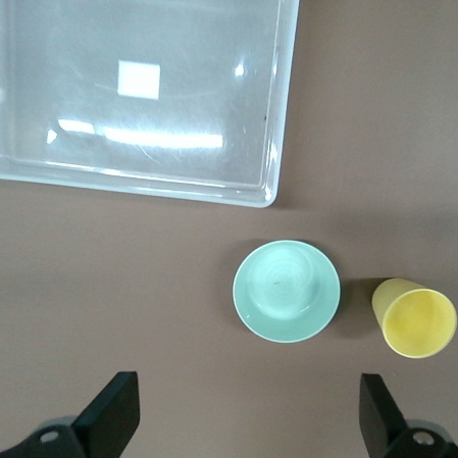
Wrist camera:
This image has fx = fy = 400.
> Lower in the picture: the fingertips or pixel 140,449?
Pixel 140,449
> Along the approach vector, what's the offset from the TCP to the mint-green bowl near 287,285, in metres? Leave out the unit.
0.321
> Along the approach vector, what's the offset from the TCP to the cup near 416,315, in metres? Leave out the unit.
0.290
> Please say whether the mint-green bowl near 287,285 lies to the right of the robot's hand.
Yep
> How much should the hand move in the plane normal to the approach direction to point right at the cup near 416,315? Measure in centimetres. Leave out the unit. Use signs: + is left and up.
(-17.5, -4.0)
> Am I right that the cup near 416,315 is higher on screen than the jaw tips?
Yep
